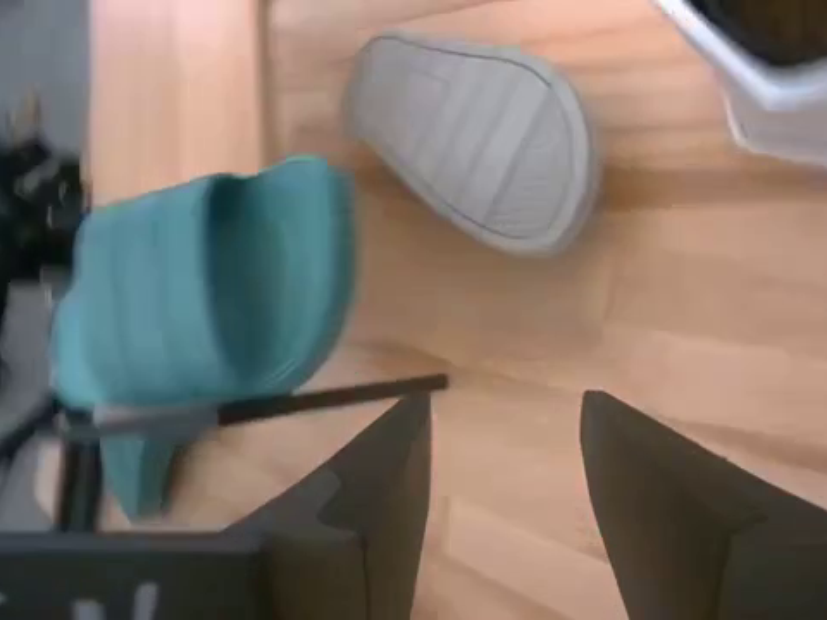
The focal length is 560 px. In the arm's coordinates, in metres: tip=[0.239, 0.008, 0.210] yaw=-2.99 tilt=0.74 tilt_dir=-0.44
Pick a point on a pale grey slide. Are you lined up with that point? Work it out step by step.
Pale grey slide: at (467, 114)
Where the gripper would land if lowered straight down: (745, 359)
Offset right in the picture ≈ -0.133 m
Offset up in the picture ≈ 0.139 m
Picture right, in the arm's axes = (cos(yaw), sin(yaw)) = (cos(-2.99), sin(-2.99)) = (-0.989, -0.151)
Picture up, in the arm's axes = (-sin(yaw), cos(yaw)) = (0.151, -0.989)
Move = offset right × picture right + offset up × picture up = -0.133 × (-0.989, -0.151) + 0.139 × (0.151, -0.989) = (0.153, -0.117) m
Goal = tip + move = (0.239, 0.008) + (0.153, -0.117) = (0.392, -0.109) m
Distance to move = √(0.153² + (-0.117)²) = 0.193 m
Lined up (within 0.02 m)? 0.193 ≥ 0.02, so no
